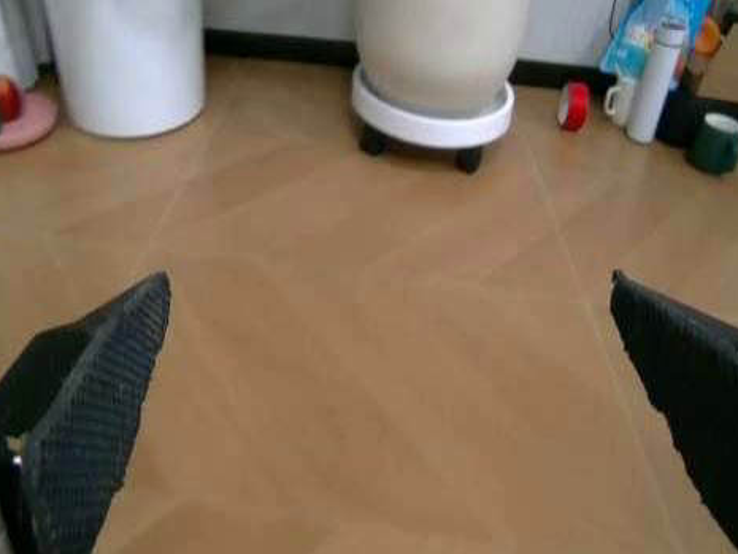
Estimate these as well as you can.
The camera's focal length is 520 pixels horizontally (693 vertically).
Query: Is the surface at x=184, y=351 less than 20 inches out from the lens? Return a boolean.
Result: false
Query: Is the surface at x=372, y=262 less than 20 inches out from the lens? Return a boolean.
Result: false
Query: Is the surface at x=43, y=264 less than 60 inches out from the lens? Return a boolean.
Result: true
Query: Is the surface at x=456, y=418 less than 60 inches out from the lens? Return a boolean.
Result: true
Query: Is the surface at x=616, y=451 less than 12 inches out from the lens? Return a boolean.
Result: false
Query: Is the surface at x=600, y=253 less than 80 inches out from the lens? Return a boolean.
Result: true
